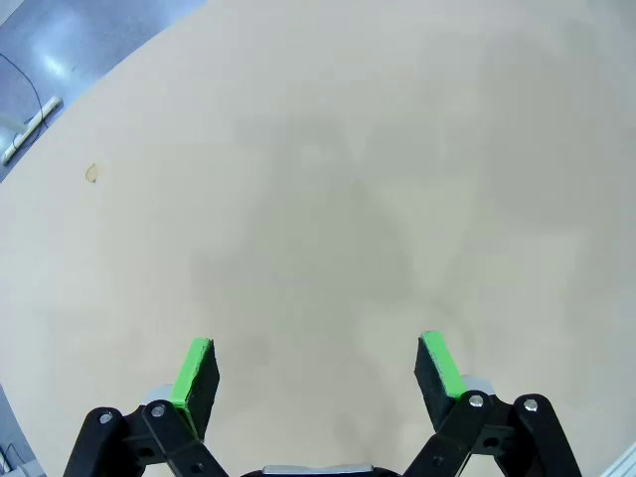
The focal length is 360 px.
In this image, the depth of the point at x=77, y=180 is roughly 290 millimeters.
Between the point at x=296, y=460 and the point at x=154, y=17, the one more in the foreground is the point at x=296, y=460.
The vector from the point at x=154, y=17 to the point at x=574, y=258 has a length of 1883 millimeters.
By my estimate, the point at x=574, y=258 is 234 millimeters from the camera.
The point at x=575, y=181 sits 240 millimeters from the camera.
The point at x=22, y=190 sits 301 millimeters from the camera.
From the viewpoint of this photo, the point at x=243, y=408 is 248 millimeters away.
